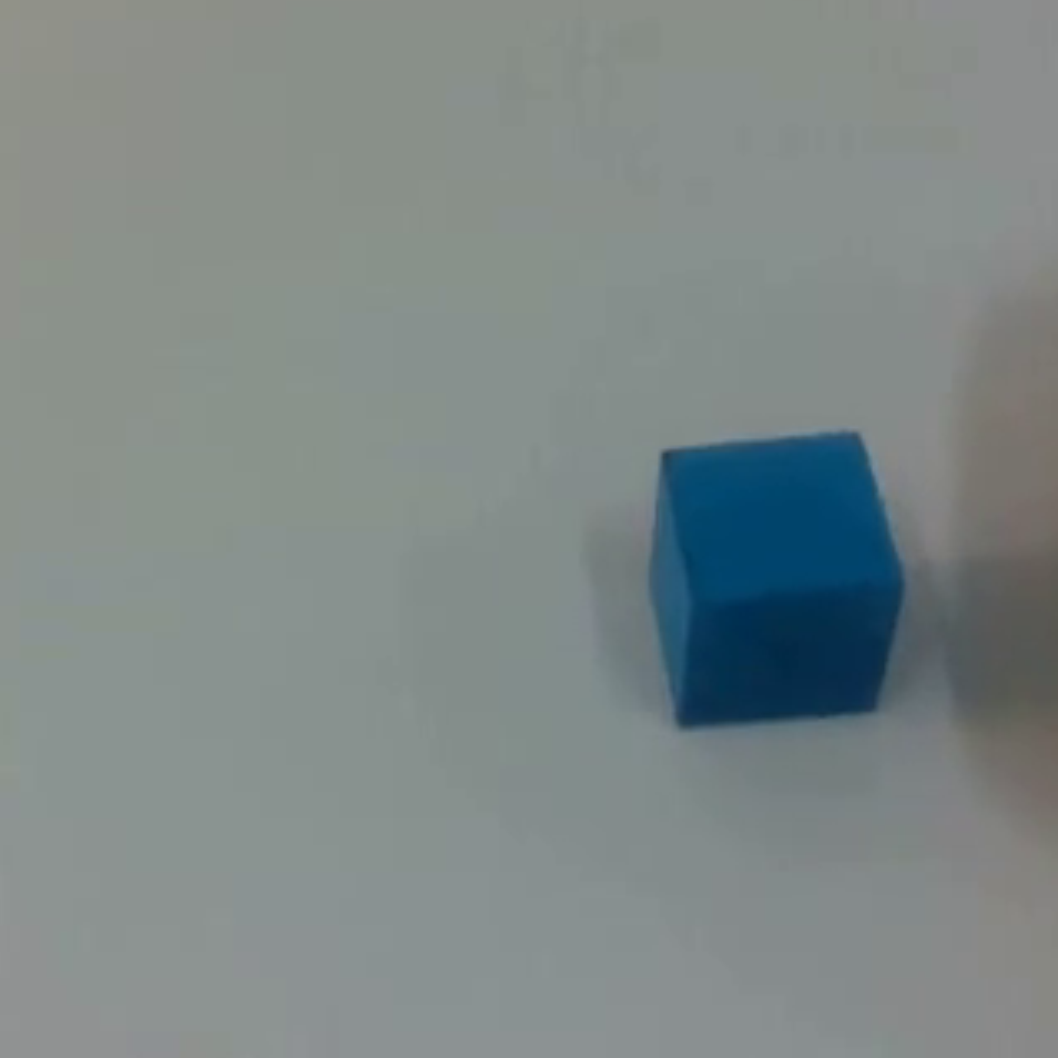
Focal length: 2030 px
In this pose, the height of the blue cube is 49 millimetres.
